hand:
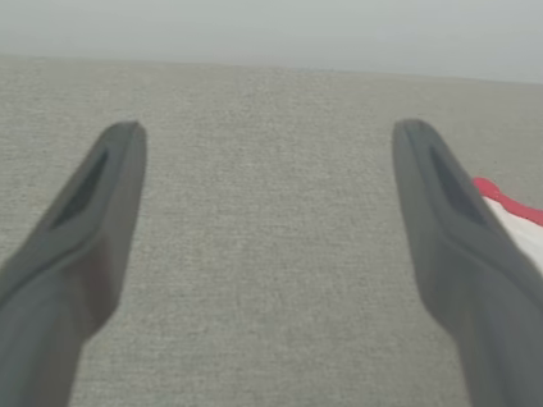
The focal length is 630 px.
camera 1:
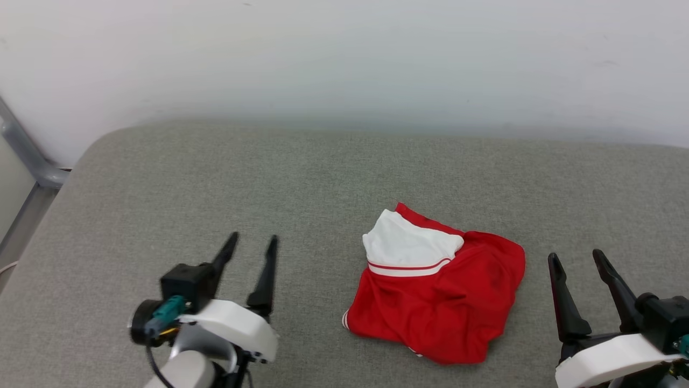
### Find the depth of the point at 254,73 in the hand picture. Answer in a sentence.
It's roughly 0.465m from the lens.

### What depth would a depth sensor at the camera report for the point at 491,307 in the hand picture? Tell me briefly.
0.072m from the camera.

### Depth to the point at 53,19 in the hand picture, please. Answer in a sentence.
I'd estimate 0.593m.

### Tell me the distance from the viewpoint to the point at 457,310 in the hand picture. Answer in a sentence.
I'd estimate 0.080m.

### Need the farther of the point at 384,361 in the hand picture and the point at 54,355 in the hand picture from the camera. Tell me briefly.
The point at 384,361 in the hand picture.

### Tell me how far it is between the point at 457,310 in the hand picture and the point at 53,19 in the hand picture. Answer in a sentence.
It's about 0.596m.

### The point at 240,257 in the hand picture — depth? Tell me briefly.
0.306m.

